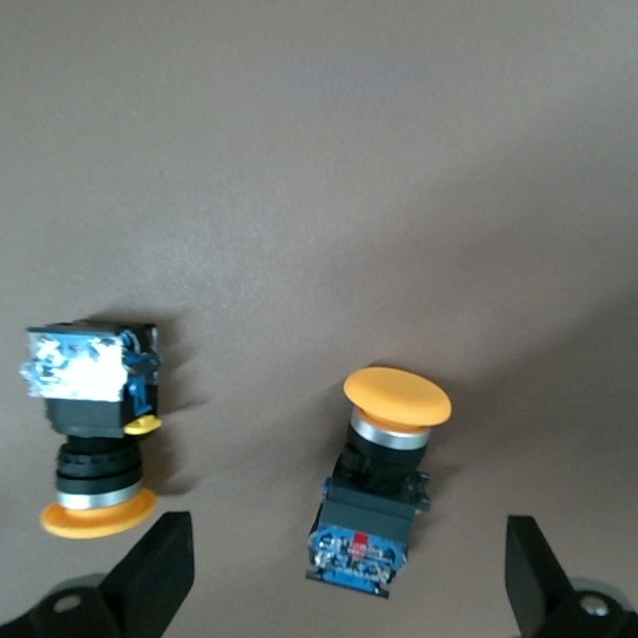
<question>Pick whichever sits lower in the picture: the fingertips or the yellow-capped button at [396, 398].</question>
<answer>the fingertips</answer>
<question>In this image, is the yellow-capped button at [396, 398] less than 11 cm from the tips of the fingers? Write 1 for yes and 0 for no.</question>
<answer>1</answer>
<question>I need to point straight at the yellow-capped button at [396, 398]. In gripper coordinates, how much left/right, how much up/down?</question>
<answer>right by 1.3 cm, then up by 3.5 cm</answer>
